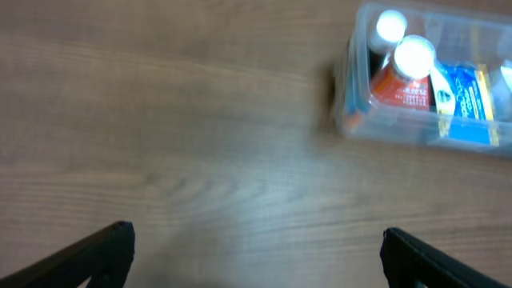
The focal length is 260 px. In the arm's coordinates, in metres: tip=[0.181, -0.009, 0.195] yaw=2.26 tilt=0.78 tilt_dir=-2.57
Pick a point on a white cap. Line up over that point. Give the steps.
White cap: pixel (414, 51)
Going straight down, the gripper lands at: (234, 232)
Error right in the image ≈ 0.143 m
Error up in the image ≈ 0.147 m
Image right, in the arm's axes = (cos(yaw), sin(yaw)) = (cos(2.26), sin(2.26)) = (-0.636, 0.772)
Image up, in the arm's axes = (-sin(yaw), cos(yaw)) = (-0.772, -0.636)
Move = error right × image right + error up × image up = 0.143 × (-0.636, 0.772) + 0.147 × (-0.772, -0.636) = (-0.204, 0.017) m
Goal = tip + move = (0.181, -0.009) + (-0.204, 0.017) = (-0.023, 0.008) m
Distance to move = √((-0.204)² + 0.017²) = 0.205 m
Lined up before the move (within 0.02 m)? 0.205 ≥ 0.02, so no
